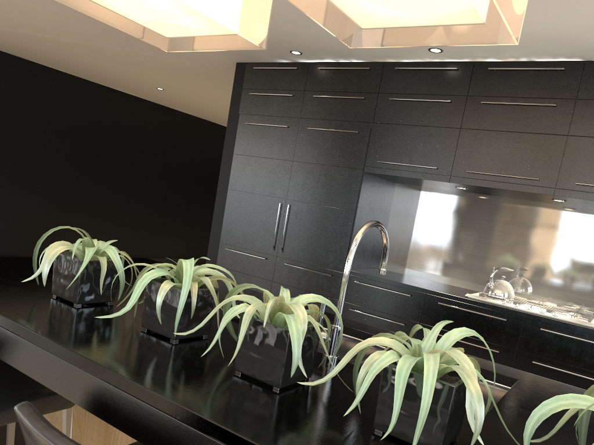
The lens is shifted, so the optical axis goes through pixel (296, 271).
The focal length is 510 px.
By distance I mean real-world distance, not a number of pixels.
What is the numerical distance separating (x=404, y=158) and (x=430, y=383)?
3315 millimetres

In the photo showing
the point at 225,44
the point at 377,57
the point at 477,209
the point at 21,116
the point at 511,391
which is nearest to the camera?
the point at 511,391

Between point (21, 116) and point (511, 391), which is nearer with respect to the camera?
point (511, 391)

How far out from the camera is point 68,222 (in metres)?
7.60

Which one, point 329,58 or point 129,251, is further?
point 129,251

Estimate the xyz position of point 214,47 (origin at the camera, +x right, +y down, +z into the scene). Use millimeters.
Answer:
(-332, -902, 2057)

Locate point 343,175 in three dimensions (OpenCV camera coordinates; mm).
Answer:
(387, -803, 4295)

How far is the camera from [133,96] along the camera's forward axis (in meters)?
8.06

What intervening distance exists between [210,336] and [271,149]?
344 cm

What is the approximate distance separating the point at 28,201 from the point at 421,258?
5.46 m

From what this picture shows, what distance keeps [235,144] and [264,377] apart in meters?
4.04

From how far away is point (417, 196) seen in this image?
4655 millimetres

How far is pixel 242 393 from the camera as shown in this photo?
1124 millimetres

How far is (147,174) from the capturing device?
8610 mm

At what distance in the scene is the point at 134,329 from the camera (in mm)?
1452

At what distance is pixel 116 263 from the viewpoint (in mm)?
1591

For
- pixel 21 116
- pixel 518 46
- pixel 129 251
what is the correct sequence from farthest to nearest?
pixel 129 251 > pixel 21 116 > pixel 518 46

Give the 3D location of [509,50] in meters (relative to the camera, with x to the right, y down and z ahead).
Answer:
(1.40, -1.47, 3.39)

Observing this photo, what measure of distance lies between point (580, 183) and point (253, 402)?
3075mm

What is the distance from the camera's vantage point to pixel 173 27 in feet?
6.37

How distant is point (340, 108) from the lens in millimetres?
4298

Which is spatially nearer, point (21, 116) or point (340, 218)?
point (340, 218)

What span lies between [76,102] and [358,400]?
7604 mm
